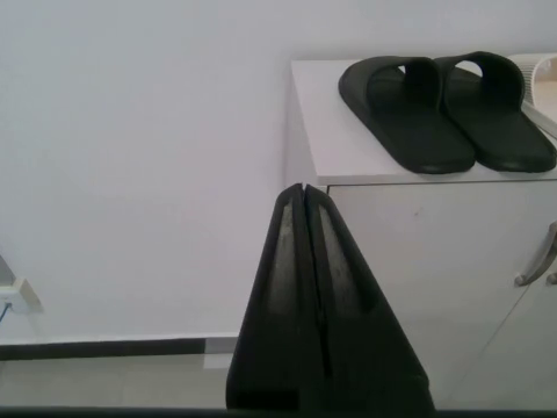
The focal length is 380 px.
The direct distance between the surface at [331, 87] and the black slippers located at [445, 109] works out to 5.5 inches.
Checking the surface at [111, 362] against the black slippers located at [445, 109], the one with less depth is the black slippers located at [445, 109].
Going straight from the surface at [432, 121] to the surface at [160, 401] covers 34.2 inches.
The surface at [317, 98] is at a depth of 17.7 inches.
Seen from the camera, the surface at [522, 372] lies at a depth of 25.0 inches.
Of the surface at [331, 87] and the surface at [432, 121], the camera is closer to the surface at [432, 121].
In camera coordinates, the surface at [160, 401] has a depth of 35.1 inches.
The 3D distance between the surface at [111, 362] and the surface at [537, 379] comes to 38.1 inches.
